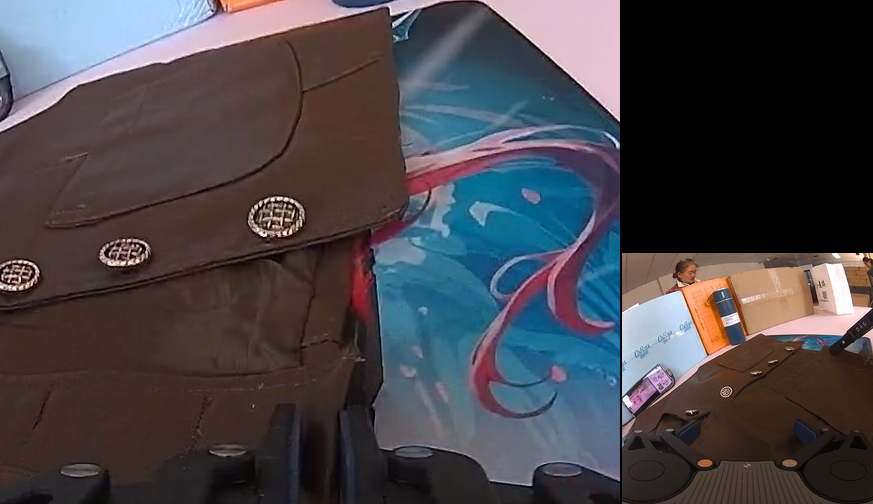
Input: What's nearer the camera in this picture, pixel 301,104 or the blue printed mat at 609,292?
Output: blue printed mat at 609,292
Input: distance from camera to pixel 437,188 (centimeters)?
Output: 26.0
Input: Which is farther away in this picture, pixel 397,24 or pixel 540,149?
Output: pixel 397,24
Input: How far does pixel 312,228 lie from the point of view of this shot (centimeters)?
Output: 24.2
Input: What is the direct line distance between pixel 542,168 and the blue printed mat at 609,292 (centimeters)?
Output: 7.2
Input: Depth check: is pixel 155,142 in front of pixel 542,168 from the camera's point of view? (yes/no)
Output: No
